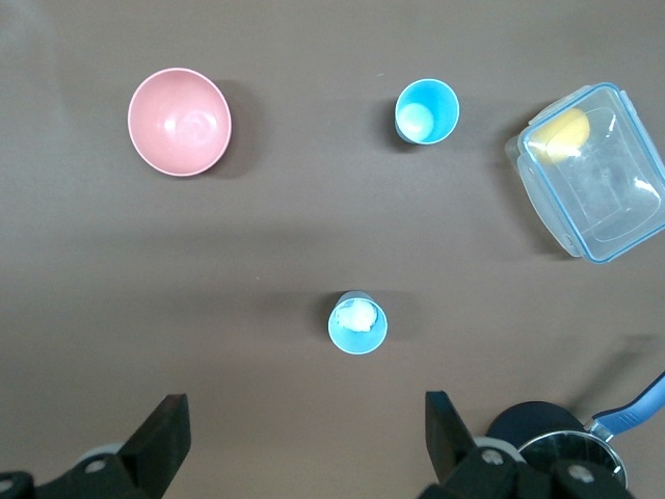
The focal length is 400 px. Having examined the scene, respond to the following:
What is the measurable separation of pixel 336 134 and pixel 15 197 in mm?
480

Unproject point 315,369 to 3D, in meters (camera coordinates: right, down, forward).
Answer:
(-0.030, 0.183, 0.620)

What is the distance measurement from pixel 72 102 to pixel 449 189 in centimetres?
55.0

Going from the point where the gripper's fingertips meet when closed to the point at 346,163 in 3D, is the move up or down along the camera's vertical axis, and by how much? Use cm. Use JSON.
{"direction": "up", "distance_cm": 18.4}

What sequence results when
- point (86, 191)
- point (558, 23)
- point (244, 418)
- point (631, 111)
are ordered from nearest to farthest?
1. point (631, 111)
2. point (558, 23)
3. point (86, 191)
4. point (244, 418)

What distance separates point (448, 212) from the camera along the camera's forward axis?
580mm

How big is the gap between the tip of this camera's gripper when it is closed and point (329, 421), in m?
0.51

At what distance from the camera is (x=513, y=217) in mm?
579

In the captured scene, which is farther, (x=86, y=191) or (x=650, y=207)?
(x=86, y=191)

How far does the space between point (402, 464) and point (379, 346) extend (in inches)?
7.97

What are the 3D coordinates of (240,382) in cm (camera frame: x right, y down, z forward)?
(-14.7, 20.4, 62.4)

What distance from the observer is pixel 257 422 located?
2.081ft

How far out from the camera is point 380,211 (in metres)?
0.58

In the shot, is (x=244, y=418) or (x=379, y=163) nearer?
(x=379, y=163)

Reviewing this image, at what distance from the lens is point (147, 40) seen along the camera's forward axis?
550mm

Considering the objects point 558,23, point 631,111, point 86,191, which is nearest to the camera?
point 631,111

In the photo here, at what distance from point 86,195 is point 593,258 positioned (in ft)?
2.31

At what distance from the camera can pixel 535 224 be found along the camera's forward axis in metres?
0.58

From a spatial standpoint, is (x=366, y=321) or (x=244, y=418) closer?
(x=366, y=321)

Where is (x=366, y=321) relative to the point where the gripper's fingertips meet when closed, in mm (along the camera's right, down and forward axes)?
(55, 40, 405)

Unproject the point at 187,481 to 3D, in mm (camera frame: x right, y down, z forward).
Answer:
(-241, 378, 652)

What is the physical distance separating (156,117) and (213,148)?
0.08 meters

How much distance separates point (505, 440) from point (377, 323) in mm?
256

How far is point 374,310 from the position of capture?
565mm

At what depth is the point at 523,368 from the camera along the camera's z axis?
612 millimetres

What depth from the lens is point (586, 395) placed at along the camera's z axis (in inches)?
24.28

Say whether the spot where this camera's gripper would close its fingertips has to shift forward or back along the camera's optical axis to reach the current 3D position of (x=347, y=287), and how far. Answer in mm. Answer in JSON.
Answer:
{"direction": "forward", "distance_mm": 435}
